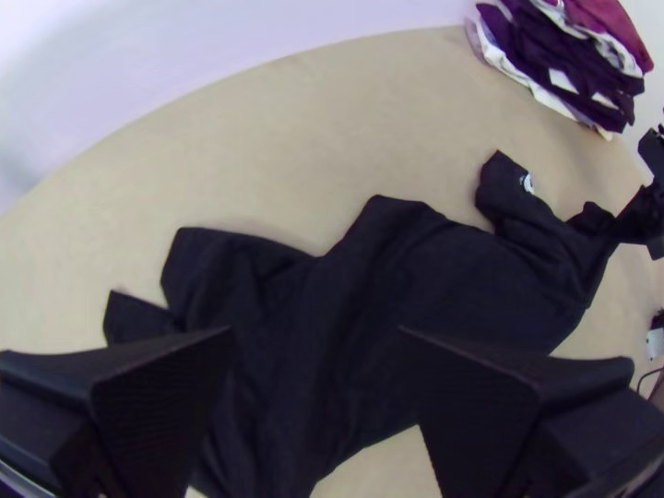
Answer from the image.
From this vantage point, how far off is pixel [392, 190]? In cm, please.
33.1 centimetres
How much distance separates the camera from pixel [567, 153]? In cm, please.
39.6 centimetres
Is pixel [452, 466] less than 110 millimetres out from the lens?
Yes
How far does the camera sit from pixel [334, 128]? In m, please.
0.349 metres
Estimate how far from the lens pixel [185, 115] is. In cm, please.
33.7 centimetres
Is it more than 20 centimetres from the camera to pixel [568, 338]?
Yes
